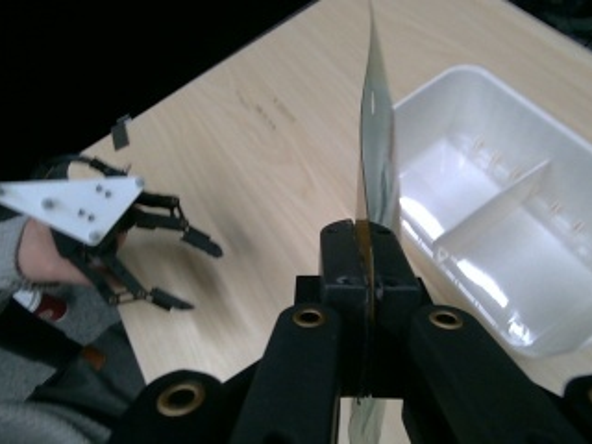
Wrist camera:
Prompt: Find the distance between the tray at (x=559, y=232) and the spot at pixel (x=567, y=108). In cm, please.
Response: 14.9

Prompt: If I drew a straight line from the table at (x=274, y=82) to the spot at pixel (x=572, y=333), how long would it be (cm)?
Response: 43.3

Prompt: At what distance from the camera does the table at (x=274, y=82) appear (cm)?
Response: 53.4

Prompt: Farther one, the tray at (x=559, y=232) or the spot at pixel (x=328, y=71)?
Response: spot at pixel (x=328, y=71)

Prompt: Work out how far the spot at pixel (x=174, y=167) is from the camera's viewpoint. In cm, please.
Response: 51.6

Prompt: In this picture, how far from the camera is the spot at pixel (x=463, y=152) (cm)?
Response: 42.0

